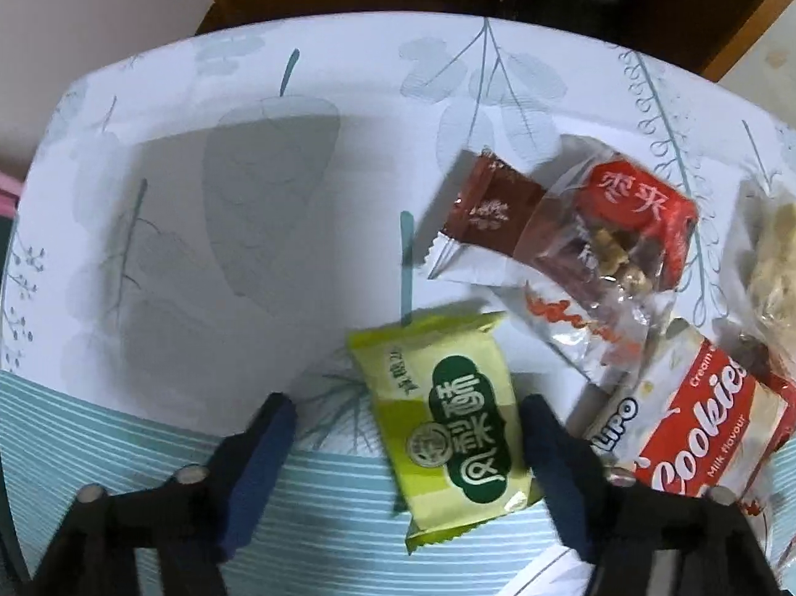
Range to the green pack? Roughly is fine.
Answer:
101 mm.
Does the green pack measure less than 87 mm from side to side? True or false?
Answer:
True.
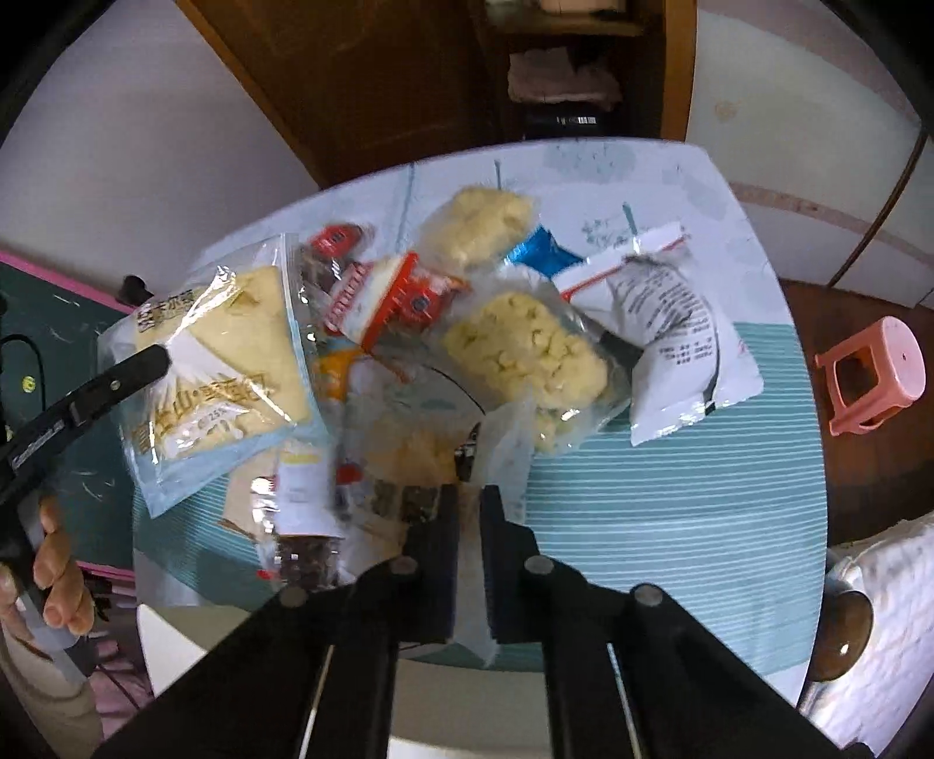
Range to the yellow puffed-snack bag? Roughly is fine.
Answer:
182 mm.
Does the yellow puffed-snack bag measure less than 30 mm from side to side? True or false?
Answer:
False.
